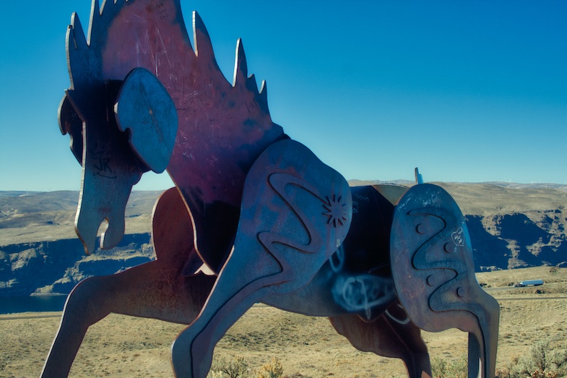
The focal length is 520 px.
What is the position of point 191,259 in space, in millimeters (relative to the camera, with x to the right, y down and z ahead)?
(-953, 729, 5379)

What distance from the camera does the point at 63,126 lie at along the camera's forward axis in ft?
12.7

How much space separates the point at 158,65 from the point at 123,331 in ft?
58.0

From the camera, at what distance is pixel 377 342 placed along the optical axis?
640 cm

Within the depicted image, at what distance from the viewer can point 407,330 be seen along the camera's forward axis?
6461 mm

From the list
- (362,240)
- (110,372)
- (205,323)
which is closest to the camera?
(205,323)

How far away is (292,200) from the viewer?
15.1 ft

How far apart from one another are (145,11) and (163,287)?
8.67 ft

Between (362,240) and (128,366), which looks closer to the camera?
(362,240)

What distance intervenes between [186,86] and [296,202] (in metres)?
1.37

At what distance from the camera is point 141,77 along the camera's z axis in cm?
385

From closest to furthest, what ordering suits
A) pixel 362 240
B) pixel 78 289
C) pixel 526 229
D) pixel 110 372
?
pixel 78 289
pixel 362 240
pixel 110 372
pixel 526 229

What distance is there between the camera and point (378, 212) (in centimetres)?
577

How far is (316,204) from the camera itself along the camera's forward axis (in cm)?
478

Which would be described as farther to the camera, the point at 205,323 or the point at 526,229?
the point at 526,229

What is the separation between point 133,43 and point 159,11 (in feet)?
1.20

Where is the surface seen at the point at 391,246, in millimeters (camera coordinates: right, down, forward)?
(1087, 584, 5273)

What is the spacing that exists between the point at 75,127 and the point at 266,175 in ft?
5.24

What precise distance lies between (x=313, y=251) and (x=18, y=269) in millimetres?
68580

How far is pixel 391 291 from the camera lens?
18.4 ft

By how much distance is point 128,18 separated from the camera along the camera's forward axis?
3926 millimetres

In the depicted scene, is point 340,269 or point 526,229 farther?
point 526,229

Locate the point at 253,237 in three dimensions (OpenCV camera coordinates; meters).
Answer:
(-0.25, 0.40, 4.34)
